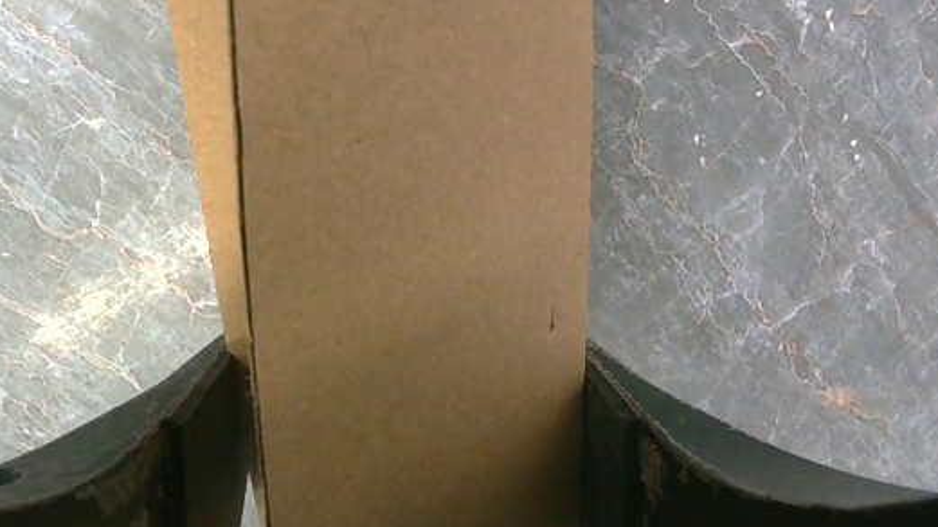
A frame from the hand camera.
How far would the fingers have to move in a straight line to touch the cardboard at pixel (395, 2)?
Approximately 0.087 metres
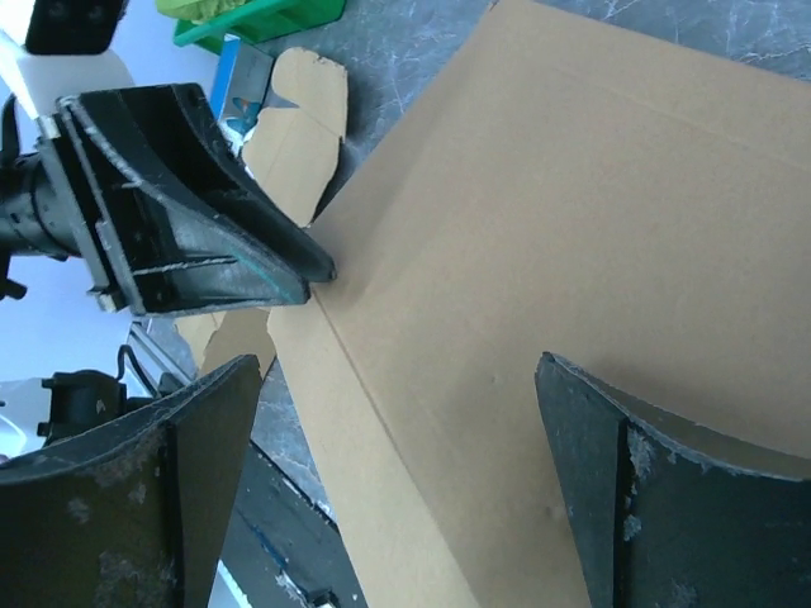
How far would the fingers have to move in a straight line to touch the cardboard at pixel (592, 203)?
Approximately 0.097 metres
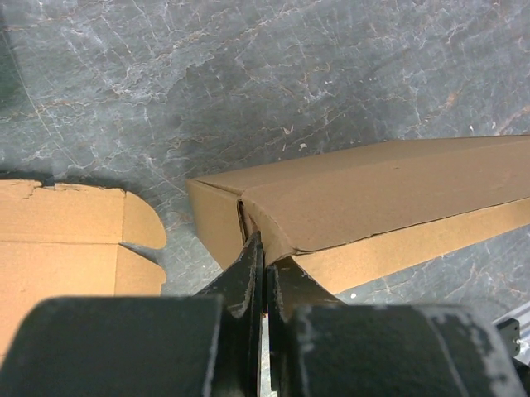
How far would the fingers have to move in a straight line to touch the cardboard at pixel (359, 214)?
Approximately 0.045 metres
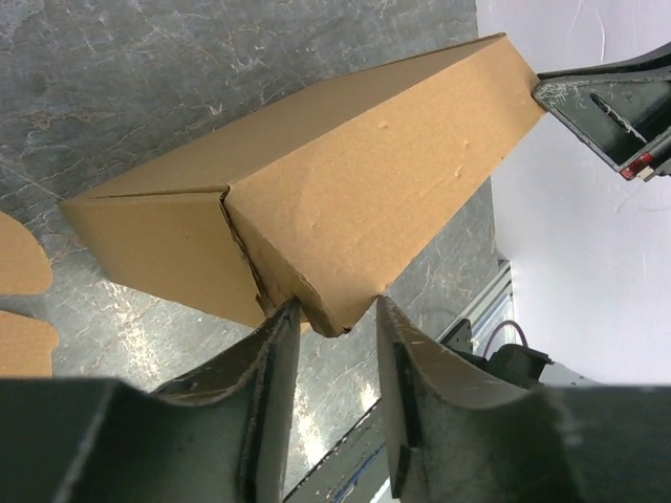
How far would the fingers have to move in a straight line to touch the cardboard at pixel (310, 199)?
Approximately 0.040 metres
